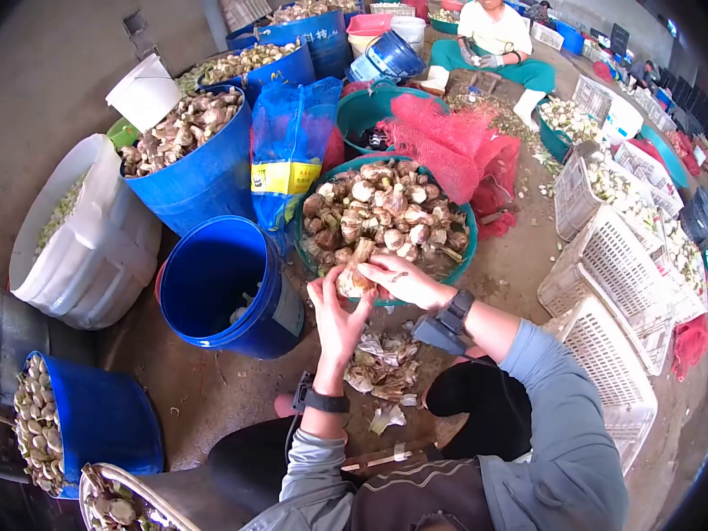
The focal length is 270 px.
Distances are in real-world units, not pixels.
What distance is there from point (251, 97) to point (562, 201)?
4.806ft

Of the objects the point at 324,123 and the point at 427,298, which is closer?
the point at 427,298

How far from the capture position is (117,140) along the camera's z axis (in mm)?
767

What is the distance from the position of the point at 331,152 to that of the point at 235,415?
968 mm

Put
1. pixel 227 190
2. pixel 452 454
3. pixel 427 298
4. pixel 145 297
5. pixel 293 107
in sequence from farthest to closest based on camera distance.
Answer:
pixel 145 297, pixel 227 190, pixel 293 107, pixel 452 454, pixel 427 298

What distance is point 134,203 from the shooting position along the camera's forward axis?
2.652ft

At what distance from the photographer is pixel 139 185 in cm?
66.2

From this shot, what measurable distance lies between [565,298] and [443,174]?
57.8 centimetres

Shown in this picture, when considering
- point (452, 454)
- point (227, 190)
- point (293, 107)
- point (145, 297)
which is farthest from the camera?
point (145, 297)

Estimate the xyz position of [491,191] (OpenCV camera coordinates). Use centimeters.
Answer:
(58.3, -31.0, 101.8)

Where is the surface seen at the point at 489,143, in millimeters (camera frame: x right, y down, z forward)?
(484, -426, 803)

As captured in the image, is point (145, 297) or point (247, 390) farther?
point (145, 297)

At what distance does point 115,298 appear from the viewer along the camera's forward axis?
0.768 metres

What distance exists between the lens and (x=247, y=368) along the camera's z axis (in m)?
0.797

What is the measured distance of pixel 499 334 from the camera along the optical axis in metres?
0.303

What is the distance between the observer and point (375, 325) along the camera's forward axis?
0.835 meters

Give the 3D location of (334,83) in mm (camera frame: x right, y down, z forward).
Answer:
(-59, -639, 799)

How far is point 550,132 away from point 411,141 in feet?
3.212

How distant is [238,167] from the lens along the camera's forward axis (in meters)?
0.791

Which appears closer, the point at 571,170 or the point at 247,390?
the point at 247,390

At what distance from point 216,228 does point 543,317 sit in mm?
1104

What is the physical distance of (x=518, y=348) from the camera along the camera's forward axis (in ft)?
0.922

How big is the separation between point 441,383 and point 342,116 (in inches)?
47.17
